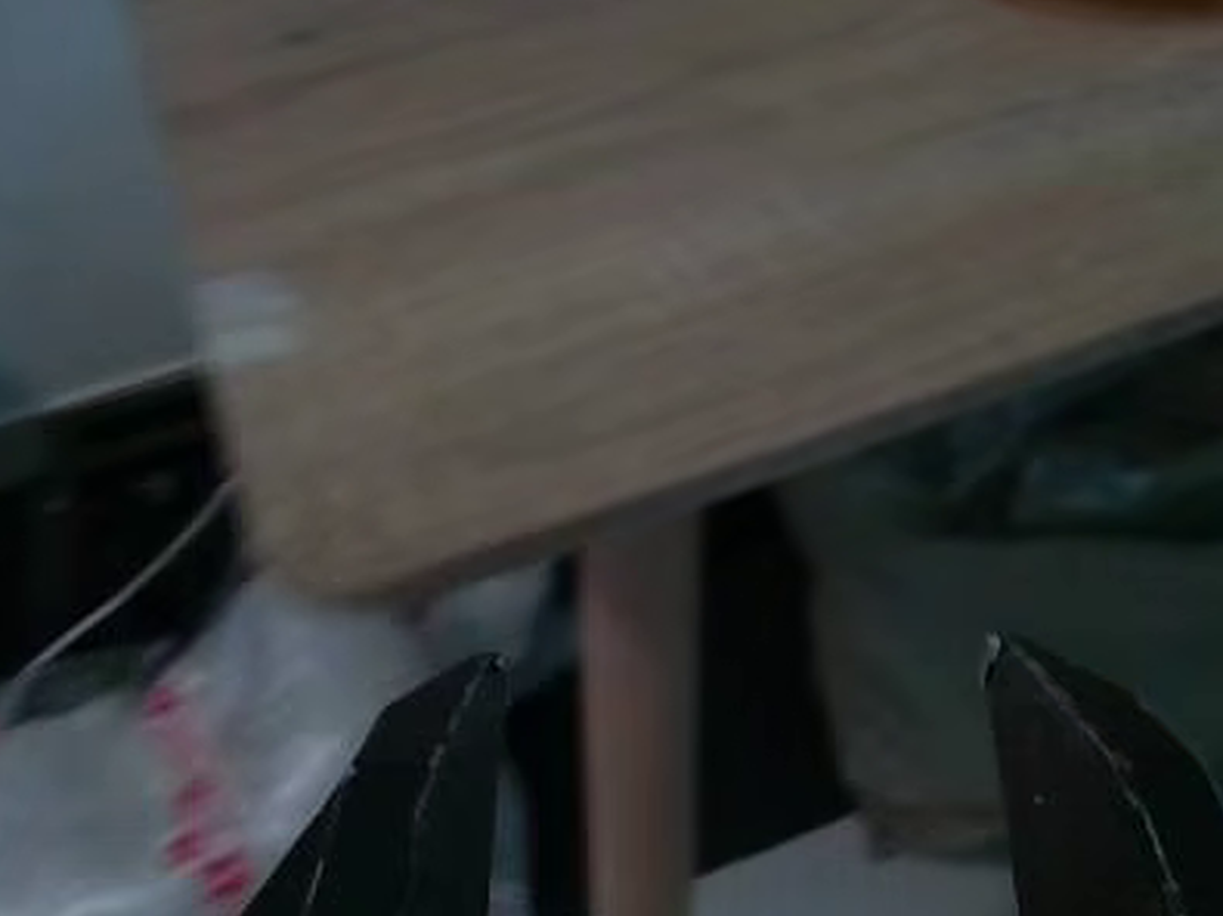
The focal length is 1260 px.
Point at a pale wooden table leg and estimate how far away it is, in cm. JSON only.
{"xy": [645, 846], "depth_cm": 44.4}
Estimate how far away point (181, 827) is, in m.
0.842
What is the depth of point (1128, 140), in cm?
39.0
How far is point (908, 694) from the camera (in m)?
0.859
